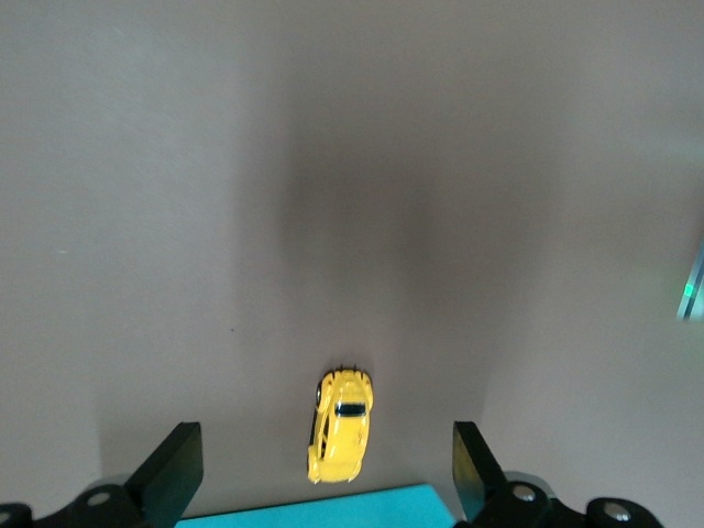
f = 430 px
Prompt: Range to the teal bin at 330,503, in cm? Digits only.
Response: 39.1

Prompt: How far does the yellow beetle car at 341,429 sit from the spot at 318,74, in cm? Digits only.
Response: 26.6

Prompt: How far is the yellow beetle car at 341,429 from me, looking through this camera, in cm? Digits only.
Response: 34.1

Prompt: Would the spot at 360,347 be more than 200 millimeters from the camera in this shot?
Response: yep

